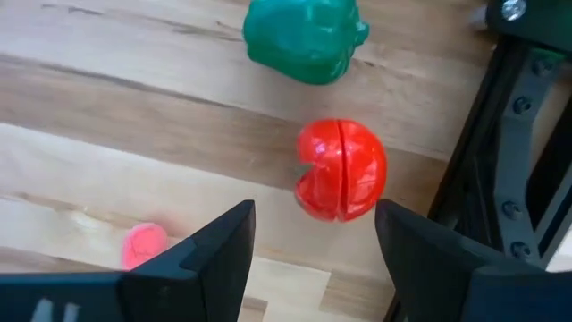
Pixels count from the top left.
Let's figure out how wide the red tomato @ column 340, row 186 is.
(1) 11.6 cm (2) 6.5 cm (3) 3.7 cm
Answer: 3
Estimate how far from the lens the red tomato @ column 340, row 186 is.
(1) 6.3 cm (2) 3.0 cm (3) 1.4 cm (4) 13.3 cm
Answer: 4
